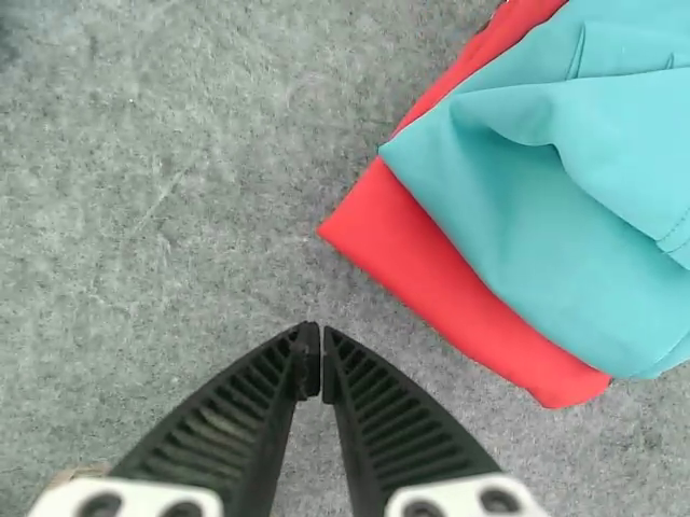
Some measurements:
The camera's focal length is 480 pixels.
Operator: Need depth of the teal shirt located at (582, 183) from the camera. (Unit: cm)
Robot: Maybe 18.3 cm.
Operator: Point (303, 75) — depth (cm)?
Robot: 24.0 cm from the camera.
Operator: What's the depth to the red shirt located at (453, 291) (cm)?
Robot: Depth: 21.8 cm.
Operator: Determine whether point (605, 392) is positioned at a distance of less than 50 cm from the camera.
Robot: Yes
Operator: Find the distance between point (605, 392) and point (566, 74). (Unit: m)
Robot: Around 0.187 m, point to point.
